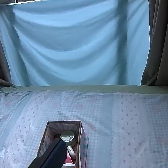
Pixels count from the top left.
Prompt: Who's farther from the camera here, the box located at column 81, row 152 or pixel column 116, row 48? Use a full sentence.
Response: Of the box located at column 81, row 152 and pixel column 116, row 48, the more remote from the camera is pixel column 116, row 48.

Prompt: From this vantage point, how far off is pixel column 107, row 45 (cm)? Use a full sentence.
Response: The estimated depth of pixel column 107, row 45 from the camera is 108.1 cm.

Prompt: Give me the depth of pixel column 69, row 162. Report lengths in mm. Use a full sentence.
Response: In camera coordinates, pixel column 69, row 162 has a depth of 559 mm.

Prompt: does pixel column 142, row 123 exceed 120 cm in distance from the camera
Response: no

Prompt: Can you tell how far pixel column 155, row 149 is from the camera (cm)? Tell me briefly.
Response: The depth of pixel column 155, row 149 is 55.6 cm.

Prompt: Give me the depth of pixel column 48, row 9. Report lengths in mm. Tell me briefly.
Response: Pixel column 48, row 9 is at a depth of 1036 mm.

